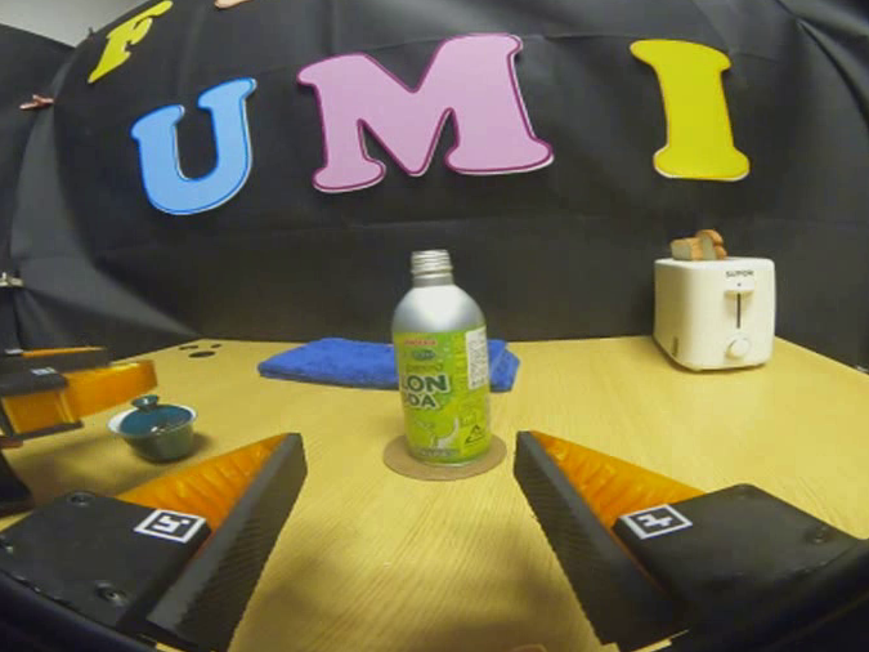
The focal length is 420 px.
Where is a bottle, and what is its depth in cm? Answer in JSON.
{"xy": [440, 349], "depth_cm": 26.8}
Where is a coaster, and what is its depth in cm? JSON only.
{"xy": [424, 472], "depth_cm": 28.4}
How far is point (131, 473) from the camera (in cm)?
30.6
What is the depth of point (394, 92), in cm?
56.6
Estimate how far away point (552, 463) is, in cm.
11.6
